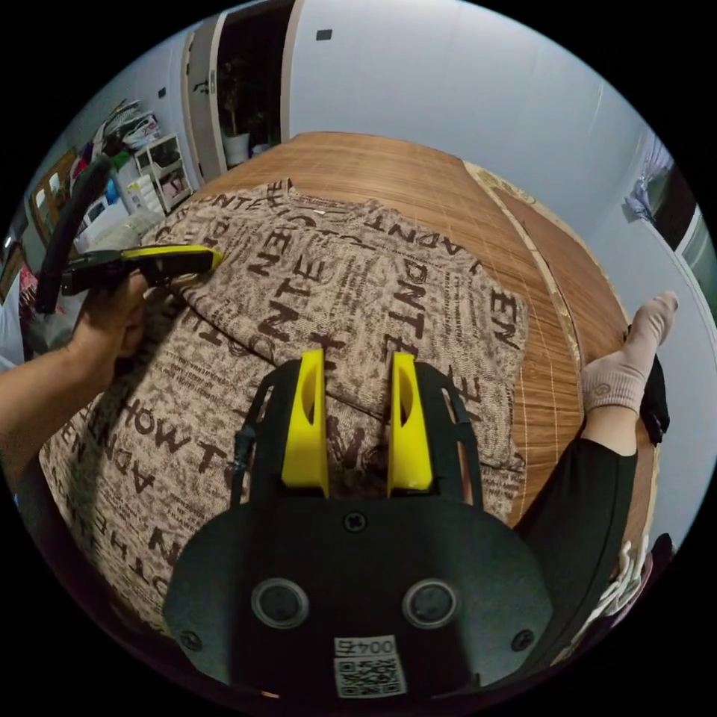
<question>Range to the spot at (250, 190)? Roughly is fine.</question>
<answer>Roughly 27 cm from the viewpoint.</answer>
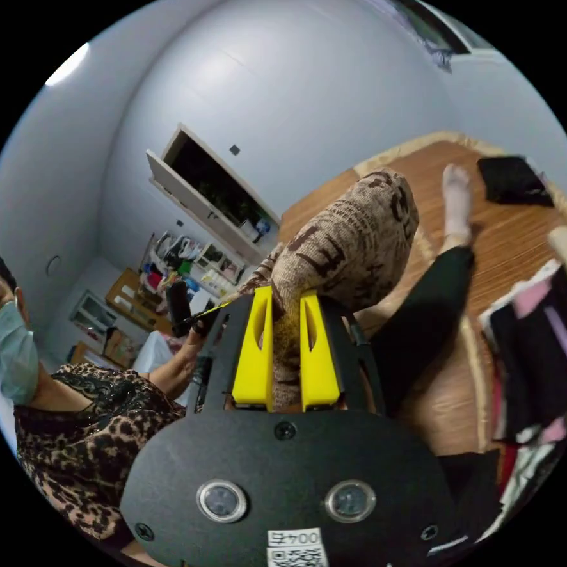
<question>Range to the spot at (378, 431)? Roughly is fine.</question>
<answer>Roughly 4 cm from the viewpoint.</answer>
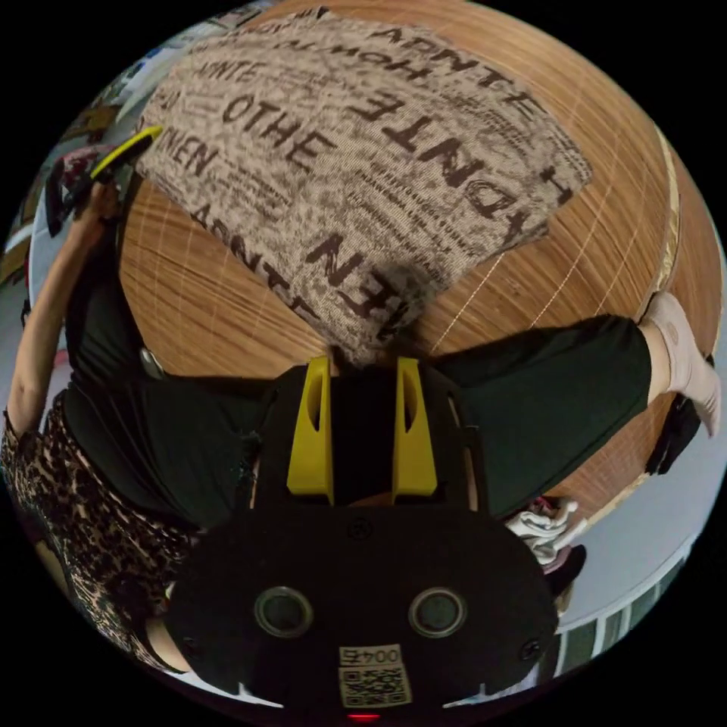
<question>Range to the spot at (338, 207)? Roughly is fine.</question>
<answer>Roughly 13 cm from the viewpoint.</answer>
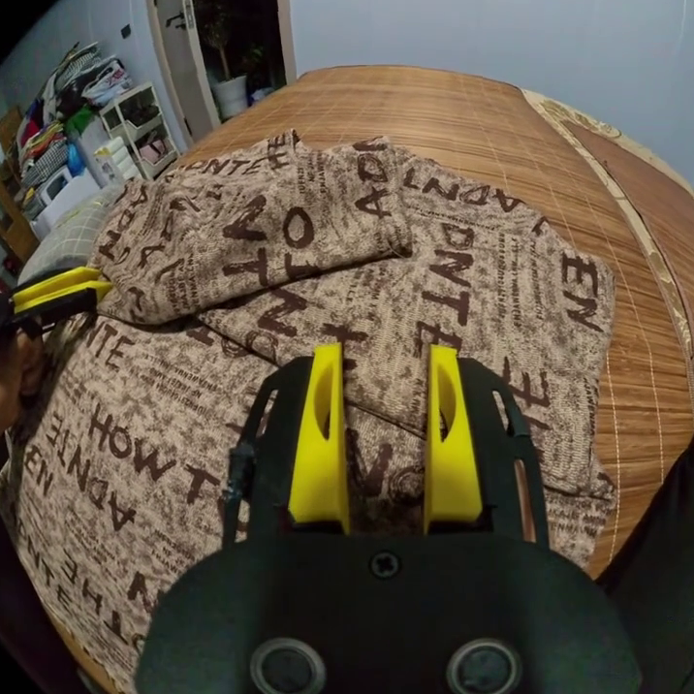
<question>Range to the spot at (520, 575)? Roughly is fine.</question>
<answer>Roughly 3 cm from the viewpoint.</answer>
